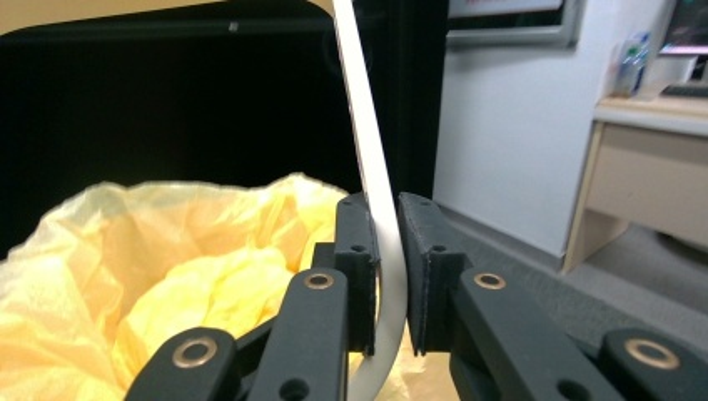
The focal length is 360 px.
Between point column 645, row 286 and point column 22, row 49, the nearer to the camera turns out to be point column 22, row 49.
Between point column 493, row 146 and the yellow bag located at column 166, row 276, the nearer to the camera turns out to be the yellow bag located at column 166, row 276.
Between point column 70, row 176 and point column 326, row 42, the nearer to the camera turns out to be point column 70, row 176.
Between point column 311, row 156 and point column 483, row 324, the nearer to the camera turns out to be point column 483, row 324.
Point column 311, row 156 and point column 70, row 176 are 88cm apart.
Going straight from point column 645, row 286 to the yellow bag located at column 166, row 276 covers 178cm.
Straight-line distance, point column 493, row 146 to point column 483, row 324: 173cm.
